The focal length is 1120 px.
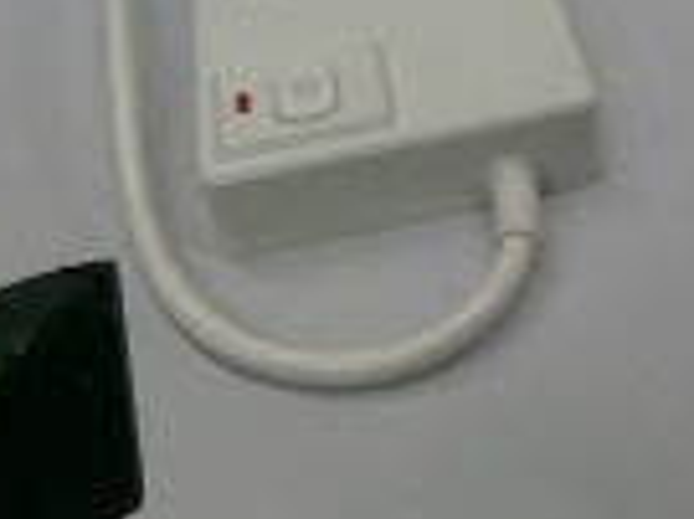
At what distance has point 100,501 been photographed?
0.298 ft

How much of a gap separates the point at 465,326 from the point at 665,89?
0.087 meters

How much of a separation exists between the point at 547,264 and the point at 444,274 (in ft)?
0.073

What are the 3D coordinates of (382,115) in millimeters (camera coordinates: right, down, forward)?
(8, -30, 238)

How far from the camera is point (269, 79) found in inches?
9.91

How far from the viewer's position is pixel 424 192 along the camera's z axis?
0.244m

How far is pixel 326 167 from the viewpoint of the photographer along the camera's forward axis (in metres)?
0.236

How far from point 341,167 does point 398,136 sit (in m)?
0.013

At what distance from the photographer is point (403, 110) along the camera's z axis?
0.239 m

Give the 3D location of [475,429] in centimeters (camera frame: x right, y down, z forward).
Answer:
(2.5, 3.2, 21.4)

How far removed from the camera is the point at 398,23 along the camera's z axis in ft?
0.842

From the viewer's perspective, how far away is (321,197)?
0.795 ft

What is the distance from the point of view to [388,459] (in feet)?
0.702

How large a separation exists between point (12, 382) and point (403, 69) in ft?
0.583

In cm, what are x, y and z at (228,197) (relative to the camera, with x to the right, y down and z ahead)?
(-2.4, -1.3, 24.0)

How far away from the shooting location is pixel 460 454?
0.693 feet

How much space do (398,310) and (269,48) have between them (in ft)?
0.228

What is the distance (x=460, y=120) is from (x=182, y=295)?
2.71 inches
